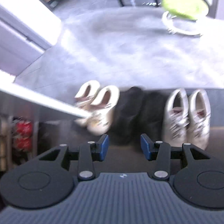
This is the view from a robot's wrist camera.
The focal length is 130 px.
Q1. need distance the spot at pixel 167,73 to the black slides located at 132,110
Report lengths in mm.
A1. roughly 278 mm

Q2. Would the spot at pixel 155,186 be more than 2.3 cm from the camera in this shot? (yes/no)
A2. yes

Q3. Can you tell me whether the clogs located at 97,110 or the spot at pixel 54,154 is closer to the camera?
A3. The spot at pixel 54,154 is closer.

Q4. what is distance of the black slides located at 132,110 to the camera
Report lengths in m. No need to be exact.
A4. Its depth is about 0.62 m.

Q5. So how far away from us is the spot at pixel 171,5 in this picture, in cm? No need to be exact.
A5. 51 cm, roughly.

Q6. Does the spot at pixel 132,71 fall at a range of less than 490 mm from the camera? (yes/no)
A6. no

